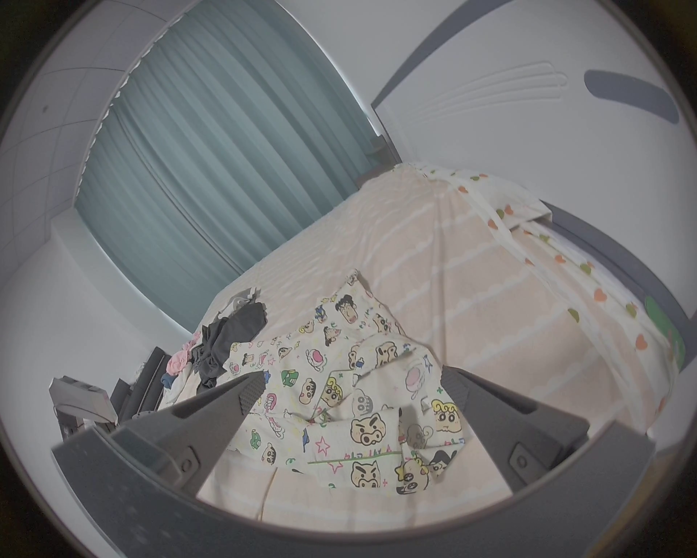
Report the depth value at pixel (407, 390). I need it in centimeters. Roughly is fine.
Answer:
24 cm
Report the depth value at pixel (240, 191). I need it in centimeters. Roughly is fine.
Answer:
134 cm
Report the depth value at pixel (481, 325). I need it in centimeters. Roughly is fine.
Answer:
22 cm
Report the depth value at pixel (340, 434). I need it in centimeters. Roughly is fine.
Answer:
21 cm
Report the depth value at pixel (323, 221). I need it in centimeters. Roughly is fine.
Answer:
115 cm
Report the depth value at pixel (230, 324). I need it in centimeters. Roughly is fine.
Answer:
64 cm
